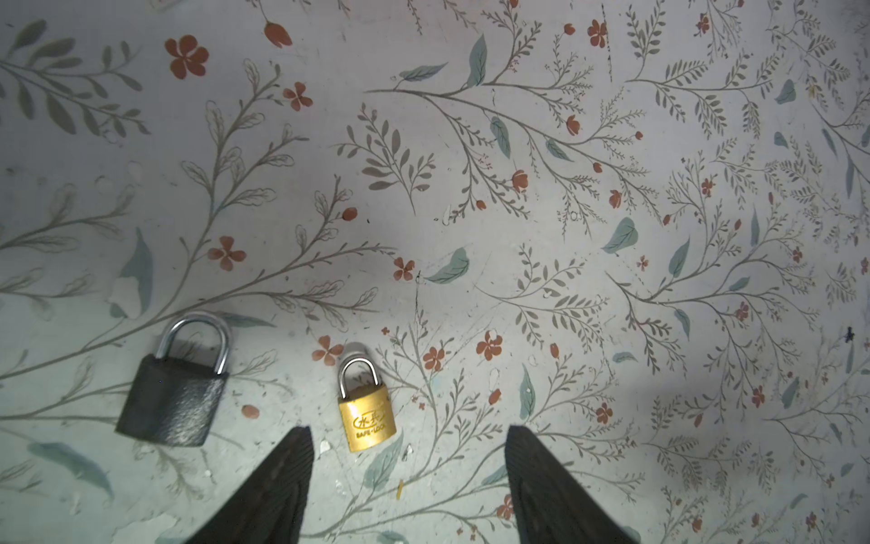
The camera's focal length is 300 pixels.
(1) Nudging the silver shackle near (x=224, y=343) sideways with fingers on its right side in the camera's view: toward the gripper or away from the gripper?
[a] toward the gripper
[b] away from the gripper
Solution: [b]
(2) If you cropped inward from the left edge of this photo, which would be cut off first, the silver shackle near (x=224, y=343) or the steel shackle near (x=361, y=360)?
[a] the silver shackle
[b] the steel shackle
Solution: [a]
